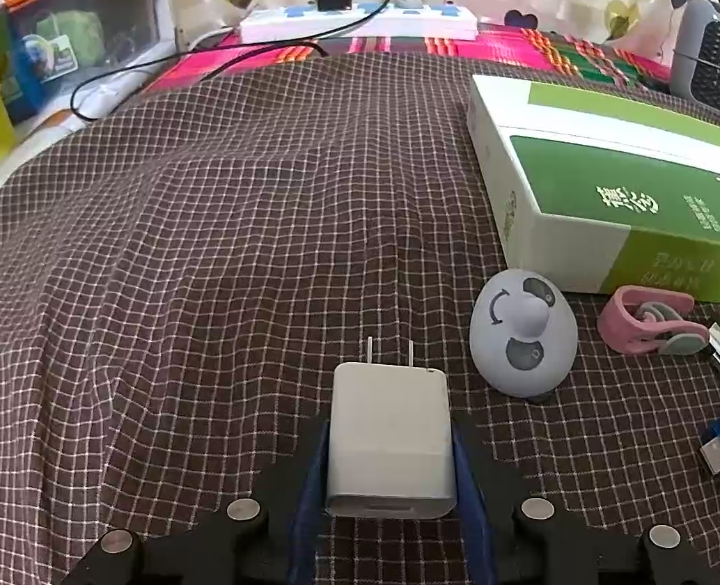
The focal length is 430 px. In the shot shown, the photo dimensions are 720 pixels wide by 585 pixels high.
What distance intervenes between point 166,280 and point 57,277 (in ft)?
0.206

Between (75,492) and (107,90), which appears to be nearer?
(75,492)

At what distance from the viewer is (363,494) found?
0.300 feet

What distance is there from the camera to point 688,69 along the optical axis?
29.3 centimetres

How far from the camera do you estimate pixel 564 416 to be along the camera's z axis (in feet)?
0.407

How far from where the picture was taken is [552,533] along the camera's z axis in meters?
0.062

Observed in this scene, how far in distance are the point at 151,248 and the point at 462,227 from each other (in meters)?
0.140

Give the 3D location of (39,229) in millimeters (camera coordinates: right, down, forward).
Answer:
(-190, -40, 199)

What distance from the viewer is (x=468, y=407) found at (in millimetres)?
128

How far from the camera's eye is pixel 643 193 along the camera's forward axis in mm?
202

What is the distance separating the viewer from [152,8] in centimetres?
42.6

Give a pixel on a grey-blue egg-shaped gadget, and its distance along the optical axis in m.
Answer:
[523,342], 0.125 m

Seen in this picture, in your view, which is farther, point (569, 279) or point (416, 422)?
point (569, 279)

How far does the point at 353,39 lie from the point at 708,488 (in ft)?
1.505

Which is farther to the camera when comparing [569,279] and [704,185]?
[704,185]

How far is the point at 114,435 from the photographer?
118 mm

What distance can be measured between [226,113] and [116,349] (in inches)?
6.97

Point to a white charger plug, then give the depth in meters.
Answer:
(387, 401), 0.107 meters

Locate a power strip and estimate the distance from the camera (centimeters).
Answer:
(421,24), 38.2 centimeters

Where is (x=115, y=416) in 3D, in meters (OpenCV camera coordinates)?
(-0.083, 0.040, 0.122)
